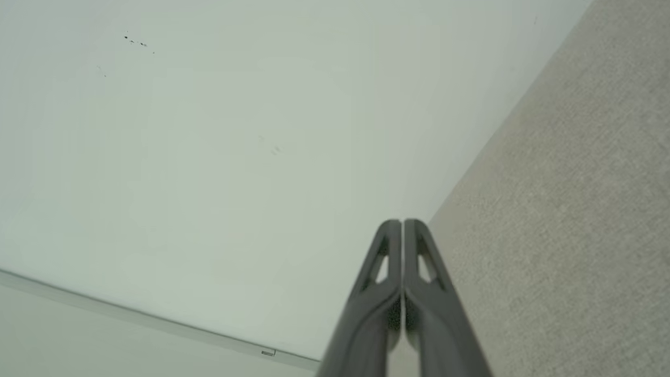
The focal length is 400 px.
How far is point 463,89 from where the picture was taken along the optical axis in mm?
612

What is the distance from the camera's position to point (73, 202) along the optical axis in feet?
2.77

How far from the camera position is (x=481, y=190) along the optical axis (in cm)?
38.9

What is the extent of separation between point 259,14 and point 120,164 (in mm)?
392

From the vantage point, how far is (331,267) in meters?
0.90

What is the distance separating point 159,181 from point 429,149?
1.783 feet

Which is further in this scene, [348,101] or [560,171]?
[348,101]

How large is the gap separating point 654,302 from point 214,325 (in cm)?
113.1

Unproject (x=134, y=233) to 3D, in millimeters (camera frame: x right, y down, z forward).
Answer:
(-422, 96, 906)

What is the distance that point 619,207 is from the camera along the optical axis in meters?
0.20

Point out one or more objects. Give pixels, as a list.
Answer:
- thin skirting (84, 302)

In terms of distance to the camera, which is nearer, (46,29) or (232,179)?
(46,29)

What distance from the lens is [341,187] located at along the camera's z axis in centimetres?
77.0

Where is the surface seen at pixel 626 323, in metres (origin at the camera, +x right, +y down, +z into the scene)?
(0.142, 0.066, 0.169)

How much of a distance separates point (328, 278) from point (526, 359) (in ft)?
2.37

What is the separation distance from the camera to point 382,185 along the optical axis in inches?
29.34

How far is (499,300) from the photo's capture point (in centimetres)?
27.6

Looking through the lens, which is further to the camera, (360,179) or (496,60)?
(360,179)
